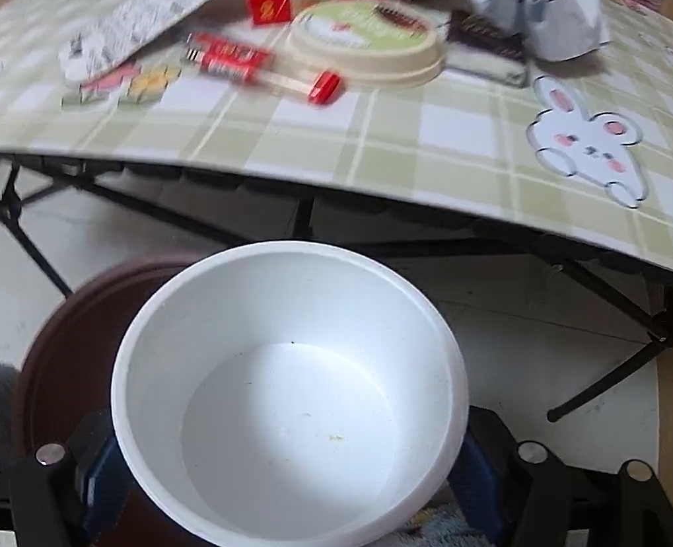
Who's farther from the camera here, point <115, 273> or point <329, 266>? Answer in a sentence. As for point <115, 273> and point <329, 266>, the farther away is point <115, 273>.
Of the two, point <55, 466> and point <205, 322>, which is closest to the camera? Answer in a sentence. Looking at point <55, 466> and point <205, 322>, the camera sits closer to point <55, 466>.
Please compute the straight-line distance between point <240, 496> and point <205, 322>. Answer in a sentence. The actual distance between point <240, 496> and point <205, 322> is close to 47 millimetres.
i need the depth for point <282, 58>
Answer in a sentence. Seen from the camera, point <282, 58> lies at a depth of 185 millimetres.
